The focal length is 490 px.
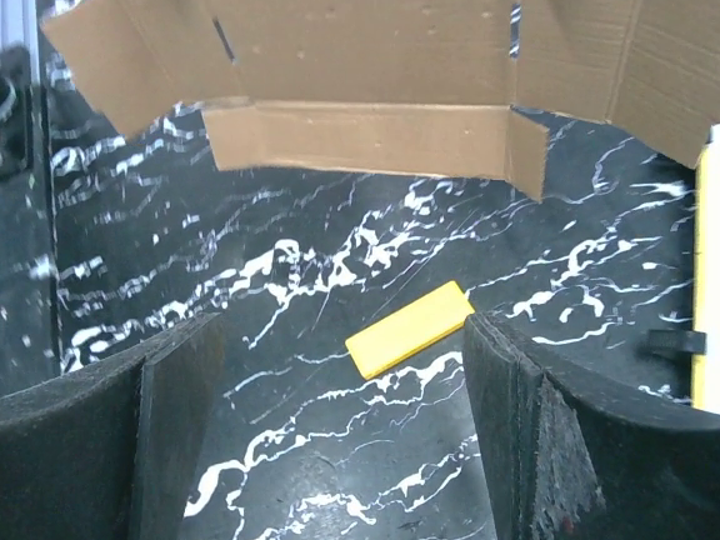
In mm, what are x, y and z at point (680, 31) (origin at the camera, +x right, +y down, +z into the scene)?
(115, -86, 173)

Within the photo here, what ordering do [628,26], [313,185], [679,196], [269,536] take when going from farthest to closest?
[313,185], [679,196], [269,536], [628,26]

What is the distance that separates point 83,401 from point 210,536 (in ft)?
0.959

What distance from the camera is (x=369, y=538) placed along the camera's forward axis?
305mm

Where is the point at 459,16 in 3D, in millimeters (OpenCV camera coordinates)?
(43, -111, 213)

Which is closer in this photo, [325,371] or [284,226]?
[325,371]

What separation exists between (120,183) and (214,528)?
0.318 m

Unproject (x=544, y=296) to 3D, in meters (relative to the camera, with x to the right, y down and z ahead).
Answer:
(0.129, 0.019, 0.342)

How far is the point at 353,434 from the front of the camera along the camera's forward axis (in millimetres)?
331

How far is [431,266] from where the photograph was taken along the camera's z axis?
36.8cm

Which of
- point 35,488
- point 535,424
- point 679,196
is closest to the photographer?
point 35,488

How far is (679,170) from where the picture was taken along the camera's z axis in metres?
0.358

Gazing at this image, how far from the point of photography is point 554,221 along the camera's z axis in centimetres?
36.2

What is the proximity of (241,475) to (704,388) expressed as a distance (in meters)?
0.292

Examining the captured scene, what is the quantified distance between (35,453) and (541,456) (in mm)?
80

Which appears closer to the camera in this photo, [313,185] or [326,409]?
[326,409]

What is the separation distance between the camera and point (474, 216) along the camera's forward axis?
0.377m

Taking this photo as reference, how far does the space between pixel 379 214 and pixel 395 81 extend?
155 mm

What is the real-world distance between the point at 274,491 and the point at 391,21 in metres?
0.290

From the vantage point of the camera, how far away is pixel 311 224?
1.326 feet

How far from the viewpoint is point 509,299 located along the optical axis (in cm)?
34.6

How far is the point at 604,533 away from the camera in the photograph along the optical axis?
6.8cm

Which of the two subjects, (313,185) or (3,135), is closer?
(313,185)
